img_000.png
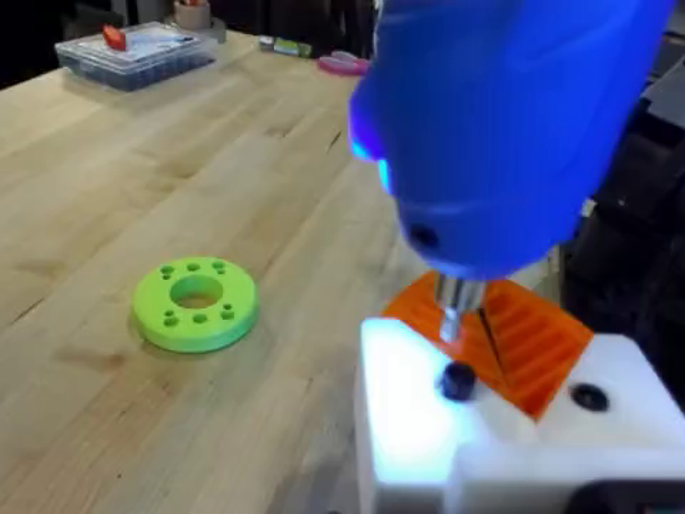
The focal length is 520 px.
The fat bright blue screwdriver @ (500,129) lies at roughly 8.2 centimeters from the camera.
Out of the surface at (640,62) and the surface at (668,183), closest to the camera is the surface at (640,62).
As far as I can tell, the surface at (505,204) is 9.1 centimeters from the camera.
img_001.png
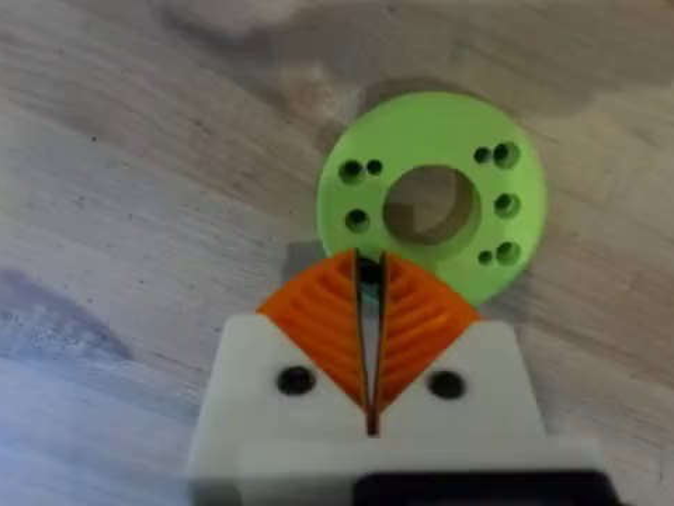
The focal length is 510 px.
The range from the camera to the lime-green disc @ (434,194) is 21.0 centimeters.
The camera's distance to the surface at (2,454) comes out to 26.1 centimeters.
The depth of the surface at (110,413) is 25.2 centimeters.
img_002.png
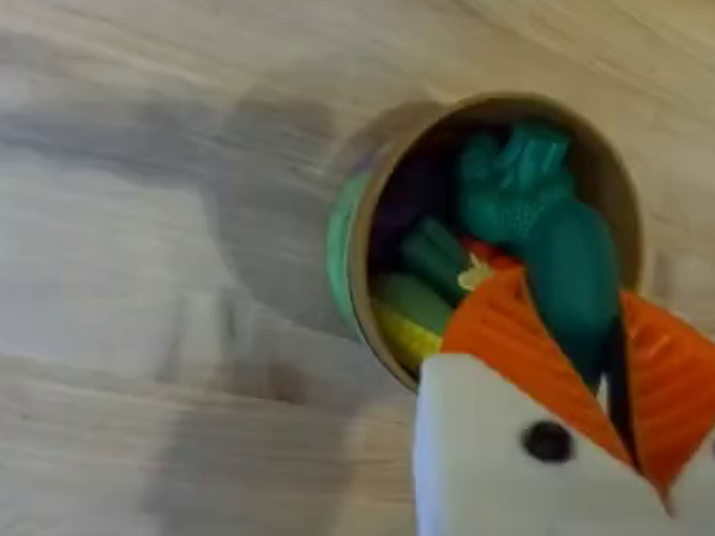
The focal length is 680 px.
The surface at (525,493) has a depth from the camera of 9.8 centimeters.
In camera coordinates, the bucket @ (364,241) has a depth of 26.7 centimeters.
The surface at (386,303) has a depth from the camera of 29.9 centimeters.
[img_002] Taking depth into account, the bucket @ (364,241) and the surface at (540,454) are 16.8 centimeters apart.
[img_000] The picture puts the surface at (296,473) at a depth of 29.9 centimeters.
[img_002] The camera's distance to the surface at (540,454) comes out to 10.5 centimeters.
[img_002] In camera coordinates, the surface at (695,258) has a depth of 44.2 centimeters.
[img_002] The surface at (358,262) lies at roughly 26.8 centimeters from the camera.
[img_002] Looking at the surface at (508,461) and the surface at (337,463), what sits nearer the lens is the surface at (508,461).
